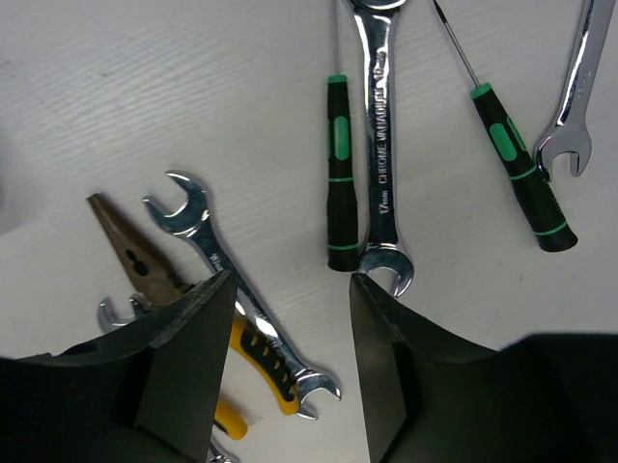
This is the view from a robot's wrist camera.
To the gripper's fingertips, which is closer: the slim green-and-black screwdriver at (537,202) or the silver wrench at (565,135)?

slim green-and-black screwdriver

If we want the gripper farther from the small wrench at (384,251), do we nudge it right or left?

left

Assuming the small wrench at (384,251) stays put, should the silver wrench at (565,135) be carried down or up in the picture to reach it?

down

